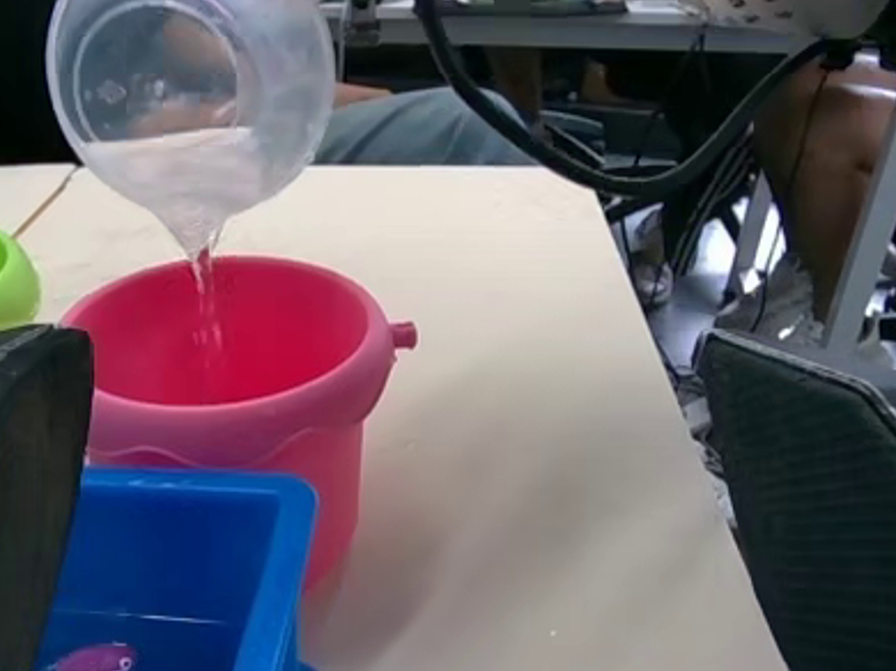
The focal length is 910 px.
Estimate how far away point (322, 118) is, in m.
0.28
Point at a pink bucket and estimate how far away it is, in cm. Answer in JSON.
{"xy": [288, 417], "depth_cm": 26.0}
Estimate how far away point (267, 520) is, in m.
0.25
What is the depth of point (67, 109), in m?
0.29
